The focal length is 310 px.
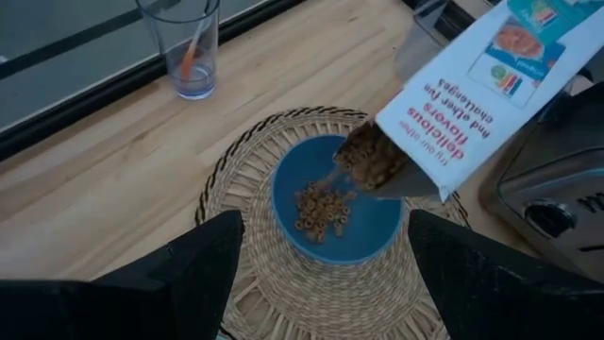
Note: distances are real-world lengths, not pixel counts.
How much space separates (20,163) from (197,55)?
239 mm

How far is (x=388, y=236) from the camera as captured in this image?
0.33 m

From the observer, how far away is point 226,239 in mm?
88

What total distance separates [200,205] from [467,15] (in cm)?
63.3

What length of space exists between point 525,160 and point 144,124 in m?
0.53

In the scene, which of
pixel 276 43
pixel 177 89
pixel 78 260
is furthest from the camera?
pixel 276 43

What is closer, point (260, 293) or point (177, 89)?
point (260, 293)

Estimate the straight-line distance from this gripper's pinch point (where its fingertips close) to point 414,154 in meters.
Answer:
0.07

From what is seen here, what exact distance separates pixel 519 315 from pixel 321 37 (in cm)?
54.1

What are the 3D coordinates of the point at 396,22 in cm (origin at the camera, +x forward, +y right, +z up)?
(59.2, 18.1, 29.4)

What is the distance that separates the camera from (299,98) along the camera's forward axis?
471 millimetres

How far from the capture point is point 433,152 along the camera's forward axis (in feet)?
0.51

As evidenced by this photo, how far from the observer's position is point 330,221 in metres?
0.39

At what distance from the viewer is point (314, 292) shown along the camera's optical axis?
14.10 inches

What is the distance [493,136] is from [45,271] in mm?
414

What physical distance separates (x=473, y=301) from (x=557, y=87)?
5.51 inches

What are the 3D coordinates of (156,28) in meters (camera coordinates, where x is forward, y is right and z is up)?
(0.316, -0.154, 0.150)

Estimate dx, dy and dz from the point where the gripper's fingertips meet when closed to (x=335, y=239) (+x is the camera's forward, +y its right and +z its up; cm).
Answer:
(27.0, 2.9, -6.3)

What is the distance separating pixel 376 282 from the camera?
14.91 inches

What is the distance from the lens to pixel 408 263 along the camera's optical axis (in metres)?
0.40

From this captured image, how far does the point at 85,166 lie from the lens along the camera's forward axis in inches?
14.27

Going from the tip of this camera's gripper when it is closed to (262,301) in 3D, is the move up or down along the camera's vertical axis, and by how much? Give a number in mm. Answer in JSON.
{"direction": "down", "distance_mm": 126}

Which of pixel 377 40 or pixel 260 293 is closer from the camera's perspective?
pixel 260 293

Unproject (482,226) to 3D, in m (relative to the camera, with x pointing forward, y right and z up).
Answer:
(0.449, 0.265, -0.079)

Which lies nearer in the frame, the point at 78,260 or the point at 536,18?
the point at 536,18

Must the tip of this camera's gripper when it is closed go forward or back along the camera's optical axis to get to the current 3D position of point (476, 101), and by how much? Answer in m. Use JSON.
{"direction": "forward", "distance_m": 0.047}

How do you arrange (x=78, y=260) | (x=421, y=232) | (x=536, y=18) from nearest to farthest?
(x=421, y=232)
(x=536, y=18)
(x=78, y=260)
